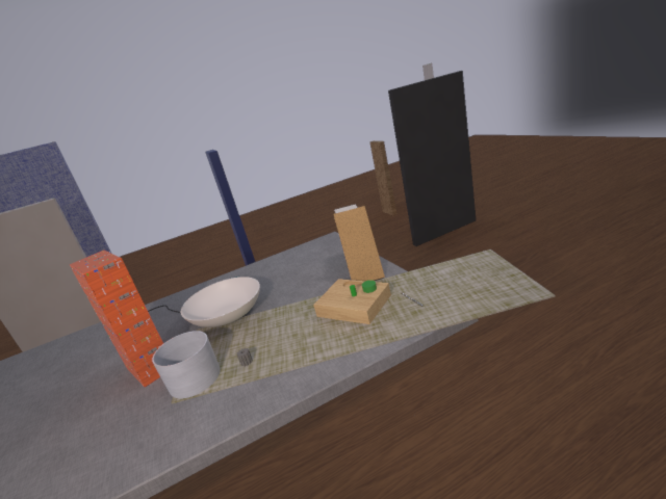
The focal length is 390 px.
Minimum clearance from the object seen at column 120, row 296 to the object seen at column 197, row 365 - 27 mm
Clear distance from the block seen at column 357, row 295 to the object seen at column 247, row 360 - 145 mm
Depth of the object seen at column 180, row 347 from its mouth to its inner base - 63 mm
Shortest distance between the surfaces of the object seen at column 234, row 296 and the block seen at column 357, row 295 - 131 mm
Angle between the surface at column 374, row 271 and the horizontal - 60 degrees
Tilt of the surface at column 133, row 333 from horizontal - 90 degrees
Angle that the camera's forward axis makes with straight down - 67 degrees
